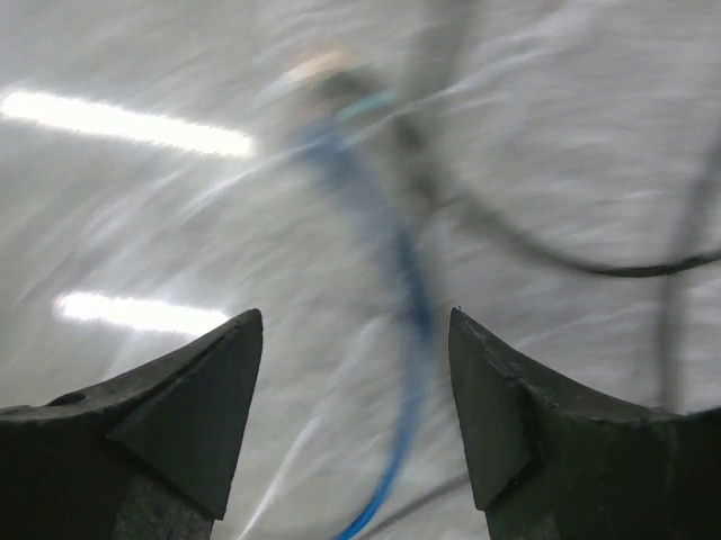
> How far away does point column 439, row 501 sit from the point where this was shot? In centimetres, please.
26.4 centimetres
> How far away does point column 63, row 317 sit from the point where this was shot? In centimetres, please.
22.3 centimetres
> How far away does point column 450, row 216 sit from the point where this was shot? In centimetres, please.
23.8 centimetres
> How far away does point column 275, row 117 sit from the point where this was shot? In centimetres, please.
22.0 centimetres
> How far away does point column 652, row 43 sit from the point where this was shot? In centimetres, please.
23.7 centimetres
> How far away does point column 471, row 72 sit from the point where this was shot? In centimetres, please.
22.8 centimetres
